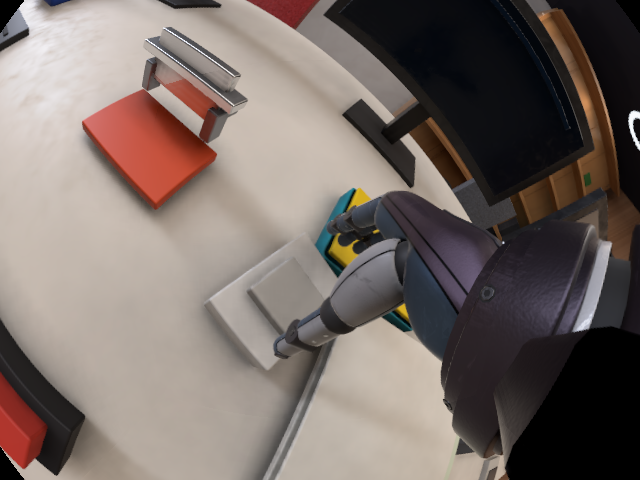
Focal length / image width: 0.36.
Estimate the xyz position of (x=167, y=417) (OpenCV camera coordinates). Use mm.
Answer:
(-109, 127, 103)

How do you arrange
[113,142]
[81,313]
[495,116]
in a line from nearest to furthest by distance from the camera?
[81,313] < [113,142] < [495,116]

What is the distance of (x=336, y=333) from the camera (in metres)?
0.094

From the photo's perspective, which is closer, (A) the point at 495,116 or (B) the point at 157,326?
(B) the point at 157,326

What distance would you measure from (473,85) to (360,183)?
0.327m

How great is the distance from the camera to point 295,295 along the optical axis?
0.162 meters

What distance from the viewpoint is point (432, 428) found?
197 mm

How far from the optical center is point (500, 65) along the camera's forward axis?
25.1 cm

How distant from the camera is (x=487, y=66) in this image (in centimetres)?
26.7

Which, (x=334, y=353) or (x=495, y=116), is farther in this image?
(x=495, y=116)

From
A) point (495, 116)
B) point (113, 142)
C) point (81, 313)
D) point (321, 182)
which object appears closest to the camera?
point (81, 313)

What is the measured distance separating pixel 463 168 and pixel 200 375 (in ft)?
8.654

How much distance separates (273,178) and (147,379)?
22.8 centimetres

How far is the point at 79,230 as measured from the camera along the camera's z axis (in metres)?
0.107

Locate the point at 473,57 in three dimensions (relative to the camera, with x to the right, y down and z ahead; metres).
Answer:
(0.294, -0.350, 0.269)

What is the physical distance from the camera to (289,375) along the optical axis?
17.5 centimetres

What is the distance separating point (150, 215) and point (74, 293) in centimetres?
9.1

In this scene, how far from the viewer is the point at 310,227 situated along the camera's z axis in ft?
0.832

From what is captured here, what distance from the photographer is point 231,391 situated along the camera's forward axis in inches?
5.55

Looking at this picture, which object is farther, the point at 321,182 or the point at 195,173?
the point at 321,182

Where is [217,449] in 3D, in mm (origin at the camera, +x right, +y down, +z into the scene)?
(-79, 160, 111)

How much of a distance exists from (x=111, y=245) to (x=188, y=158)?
3.90 inches

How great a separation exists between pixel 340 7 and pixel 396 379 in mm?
620
